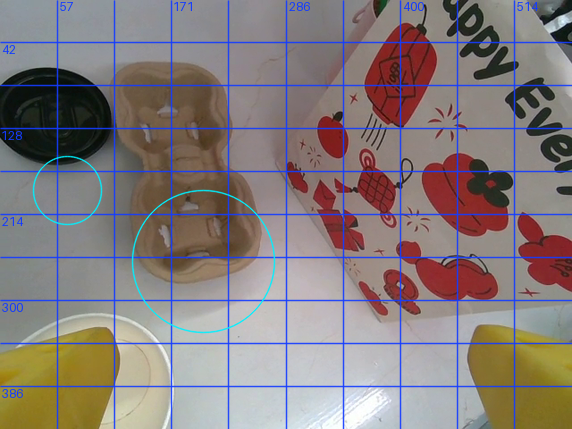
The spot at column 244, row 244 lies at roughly 31.4 centimetres from the camera.
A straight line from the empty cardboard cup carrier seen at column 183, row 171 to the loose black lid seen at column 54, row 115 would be 13.5 centimetres long.
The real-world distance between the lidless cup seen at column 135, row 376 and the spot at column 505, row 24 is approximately 33.3 centimetres.
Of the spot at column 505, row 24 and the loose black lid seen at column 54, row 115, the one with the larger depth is the loose black lid seen at column 54, row 115.
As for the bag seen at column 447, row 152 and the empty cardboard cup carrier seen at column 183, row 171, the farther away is the empty cardboard cup carrier.
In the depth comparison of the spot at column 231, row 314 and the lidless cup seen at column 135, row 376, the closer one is the lidless cup seen at column 135, row 376.
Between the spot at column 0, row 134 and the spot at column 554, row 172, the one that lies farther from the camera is the spot at column 0, row 134.
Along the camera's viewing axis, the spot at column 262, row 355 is 32.1 centimetres out.
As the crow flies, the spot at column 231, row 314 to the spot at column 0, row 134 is 24.5 centimetres.
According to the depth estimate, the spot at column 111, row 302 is 29.4 centimetres from the camera.
